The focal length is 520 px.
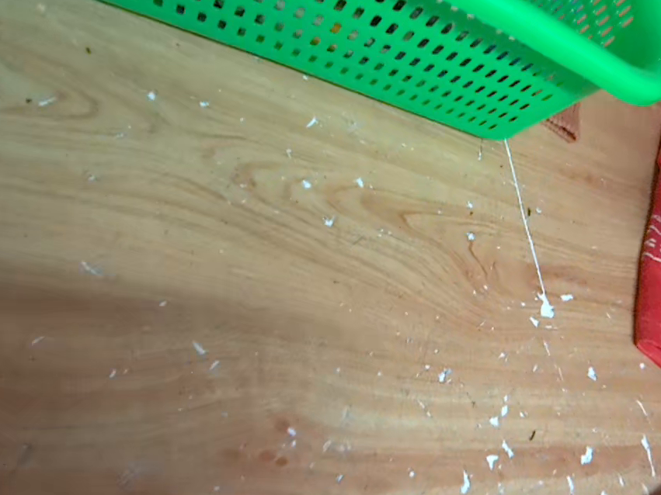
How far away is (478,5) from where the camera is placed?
0.174 meters

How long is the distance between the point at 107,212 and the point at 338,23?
0.350ft

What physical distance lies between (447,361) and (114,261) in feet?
0.434

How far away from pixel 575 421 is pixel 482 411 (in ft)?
0.201

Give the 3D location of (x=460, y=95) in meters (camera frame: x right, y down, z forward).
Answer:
(0.064, -0.068, 0.250)

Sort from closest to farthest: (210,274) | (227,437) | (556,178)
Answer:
(227,437), (210,274), (556,178)

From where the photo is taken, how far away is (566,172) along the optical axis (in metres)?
0.325

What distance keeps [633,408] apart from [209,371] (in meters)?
0.229

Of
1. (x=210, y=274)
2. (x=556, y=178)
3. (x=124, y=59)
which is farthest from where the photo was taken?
(x=556, y=178)

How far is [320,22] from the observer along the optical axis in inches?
8.49

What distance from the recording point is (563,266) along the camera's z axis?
286mm

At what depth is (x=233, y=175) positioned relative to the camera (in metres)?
0.222

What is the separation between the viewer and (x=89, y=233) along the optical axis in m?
0.192

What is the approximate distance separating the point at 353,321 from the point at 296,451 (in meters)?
0.054

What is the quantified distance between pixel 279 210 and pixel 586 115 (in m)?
0.261

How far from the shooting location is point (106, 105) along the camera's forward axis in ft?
0.698

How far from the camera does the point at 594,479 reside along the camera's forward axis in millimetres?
231

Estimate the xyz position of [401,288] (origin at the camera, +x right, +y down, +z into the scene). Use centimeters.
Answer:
(3.3, 1.7, 23.3)

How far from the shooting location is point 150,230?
0.199 metres

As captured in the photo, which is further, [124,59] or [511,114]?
[511,114]

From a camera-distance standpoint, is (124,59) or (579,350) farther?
(579,350)

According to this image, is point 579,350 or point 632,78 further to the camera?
point 579,350

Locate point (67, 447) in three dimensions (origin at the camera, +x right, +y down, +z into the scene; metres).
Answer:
(-0.071, 0.054, 0.163)
